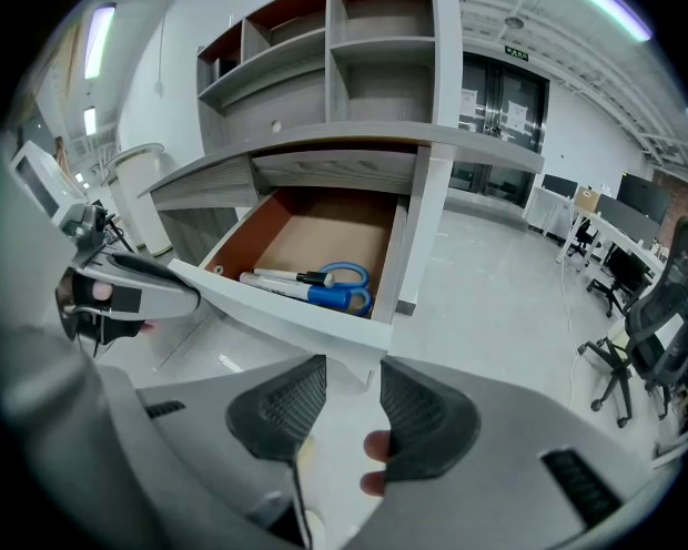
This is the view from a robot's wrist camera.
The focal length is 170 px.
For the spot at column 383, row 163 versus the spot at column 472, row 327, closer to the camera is the spot at column 383, row 163.
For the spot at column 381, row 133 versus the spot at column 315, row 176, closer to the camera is the spot at column 381, row 133.
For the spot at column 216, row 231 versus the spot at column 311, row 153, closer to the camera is the spot at column 311, row 153.
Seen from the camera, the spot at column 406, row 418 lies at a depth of 74 mm.
